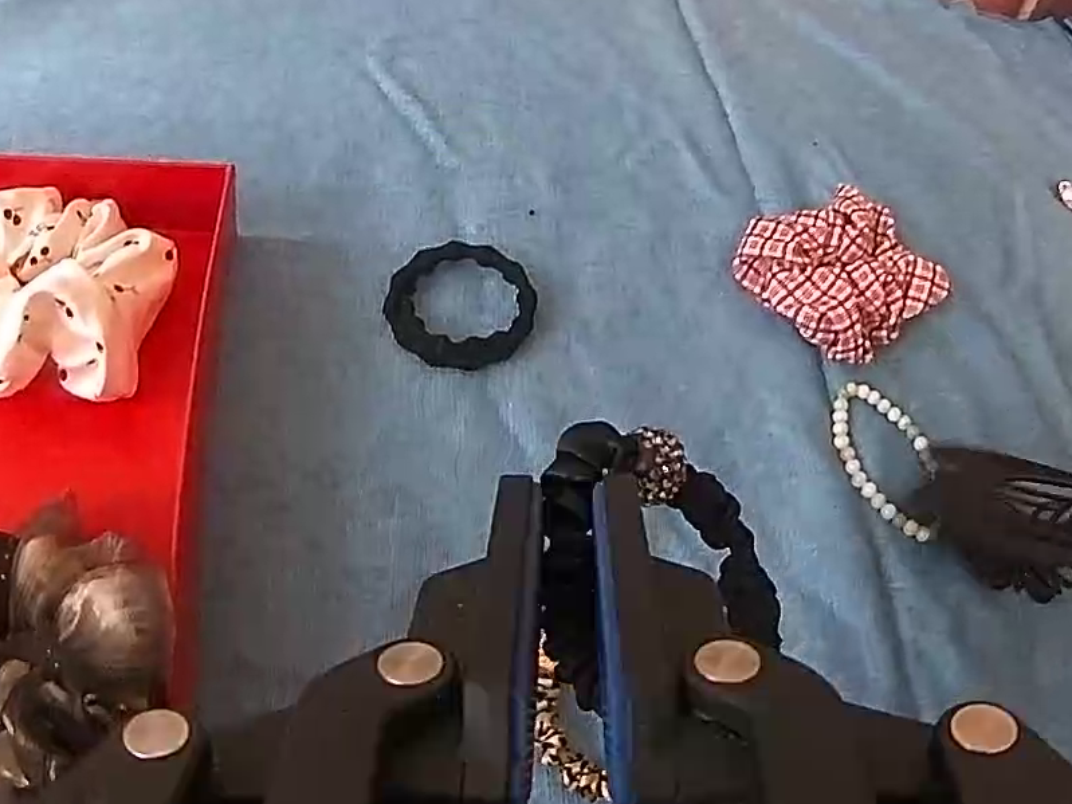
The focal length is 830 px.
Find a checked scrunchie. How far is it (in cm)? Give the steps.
Location: (836, 271)
Edges: (783, 213), (896, 337)
Span in the image = sqrt((896 - 783)**2 + (337 - 213)**2) = 168 px
Actual span ~ 7.3 cm
Distance from the camera = focal length * actual span / span in the image = 830 * 7.3 / 168 = 36.1 cm
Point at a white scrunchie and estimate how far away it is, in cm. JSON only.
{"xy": [52, 291], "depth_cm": 20.8}
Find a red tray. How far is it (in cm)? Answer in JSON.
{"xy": [207, 312], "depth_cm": 23.6}
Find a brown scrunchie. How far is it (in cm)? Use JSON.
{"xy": [12, 661], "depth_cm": 13.6}
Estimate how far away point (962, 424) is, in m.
0.32
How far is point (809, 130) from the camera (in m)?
0.44
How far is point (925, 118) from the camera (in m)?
0.48
